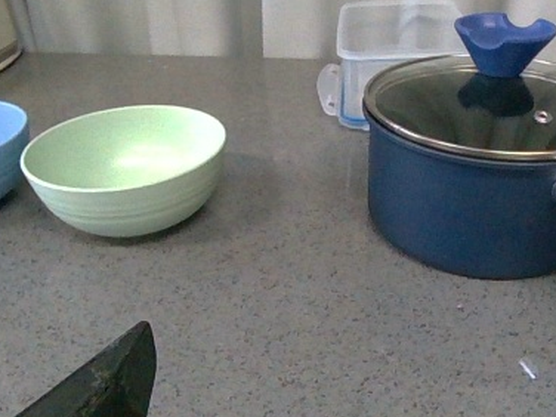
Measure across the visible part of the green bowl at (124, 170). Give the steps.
True size ≈ 12.7 cm
Edges: (22, 170), (221, 170)
Apparent size = 221 - 22 = 199 px
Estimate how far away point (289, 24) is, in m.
0.733
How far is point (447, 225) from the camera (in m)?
0.349
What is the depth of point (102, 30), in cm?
77.1
